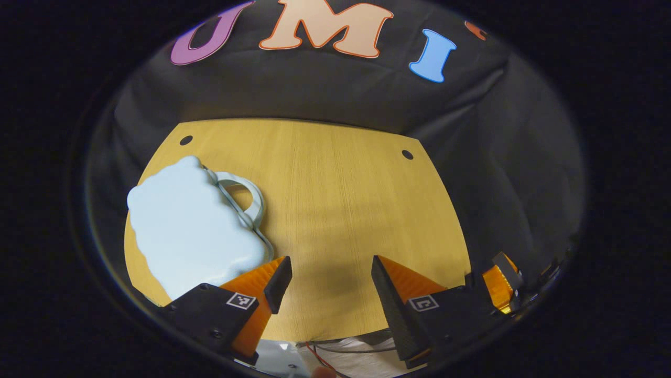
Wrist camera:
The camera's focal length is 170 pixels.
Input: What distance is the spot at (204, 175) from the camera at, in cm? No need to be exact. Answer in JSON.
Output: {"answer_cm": 23}
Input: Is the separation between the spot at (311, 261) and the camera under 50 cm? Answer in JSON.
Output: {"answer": true}
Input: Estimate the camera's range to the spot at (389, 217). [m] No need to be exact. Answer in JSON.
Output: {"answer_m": 0.46}
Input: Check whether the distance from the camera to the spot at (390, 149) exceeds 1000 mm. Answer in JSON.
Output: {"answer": false}
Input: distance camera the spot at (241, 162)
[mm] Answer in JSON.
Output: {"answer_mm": 432}
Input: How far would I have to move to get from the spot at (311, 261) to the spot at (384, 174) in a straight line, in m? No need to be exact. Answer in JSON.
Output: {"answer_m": 0.39}
